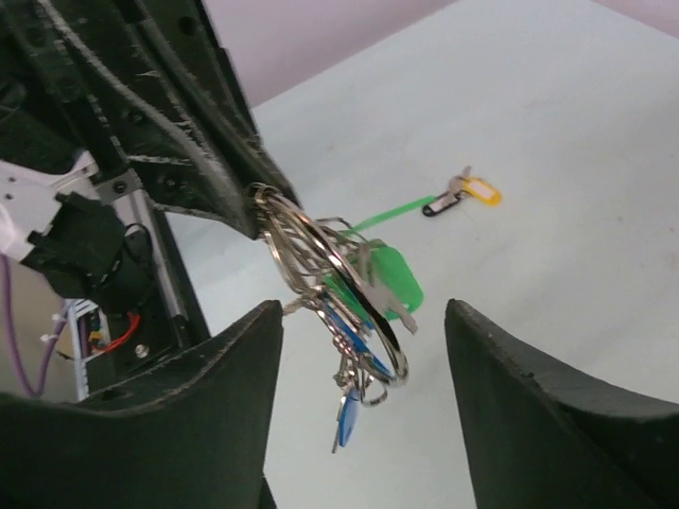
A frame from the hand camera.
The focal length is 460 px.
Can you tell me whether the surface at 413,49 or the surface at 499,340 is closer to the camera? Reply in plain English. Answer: In the comparison between the surface at 413,49 and the surface at 499,340, the closer to the camera is the surface at 499,340.
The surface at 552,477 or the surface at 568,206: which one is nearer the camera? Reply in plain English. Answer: Looking at the surface at 552,477 and the surface at 568,206, the camera sits closer to the surface at 552,477.
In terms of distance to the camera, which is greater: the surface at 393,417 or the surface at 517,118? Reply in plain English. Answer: Measured from the camera, the farther of the surface at 393,417 and the surface at 517,118 is the surface at 517,118.
